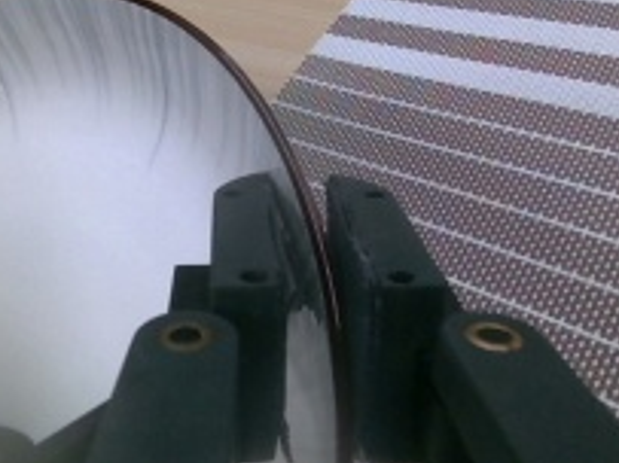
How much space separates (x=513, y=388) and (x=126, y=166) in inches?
4.67

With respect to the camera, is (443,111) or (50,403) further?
(443,111)

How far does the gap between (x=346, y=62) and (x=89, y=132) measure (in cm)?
10.4

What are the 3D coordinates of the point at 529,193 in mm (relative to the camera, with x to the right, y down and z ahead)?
(58, -10, 183)

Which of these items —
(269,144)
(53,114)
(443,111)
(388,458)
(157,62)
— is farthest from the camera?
(443,111)

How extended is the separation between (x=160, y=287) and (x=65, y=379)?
0.114 feet

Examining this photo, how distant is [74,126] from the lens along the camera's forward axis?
0.162m

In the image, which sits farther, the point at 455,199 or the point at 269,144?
the point at 455,199

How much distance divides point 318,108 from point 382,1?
0.181ft

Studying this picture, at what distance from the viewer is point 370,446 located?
8.2cm

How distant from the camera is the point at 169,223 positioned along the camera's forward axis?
0.153 metres

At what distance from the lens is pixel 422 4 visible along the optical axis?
23.9cm

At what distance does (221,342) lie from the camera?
6.9 cm

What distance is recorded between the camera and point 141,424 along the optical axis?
0.187 feet

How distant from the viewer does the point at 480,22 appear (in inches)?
8.85

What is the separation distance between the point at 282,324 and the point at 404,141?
0.447ft

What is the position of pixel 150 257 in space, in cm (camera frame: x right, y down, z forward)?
(-3.8, 0.6, 15.5)

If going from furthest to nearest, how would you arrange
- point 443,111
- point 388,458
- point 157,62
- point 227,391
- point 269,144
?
point 443,111, point 157,62, point 269,144, point 388,458, point 227,391

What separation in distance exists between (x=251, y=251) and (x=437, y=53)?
16.1 centimetres

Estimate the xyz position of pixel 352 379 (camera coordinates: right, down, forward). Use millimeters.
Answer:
(5, 18, 85)

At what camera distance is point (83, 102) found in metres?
0.159

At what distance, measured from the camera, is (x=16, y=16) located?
0.149m

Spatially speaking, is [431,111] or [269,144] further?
[431,111]
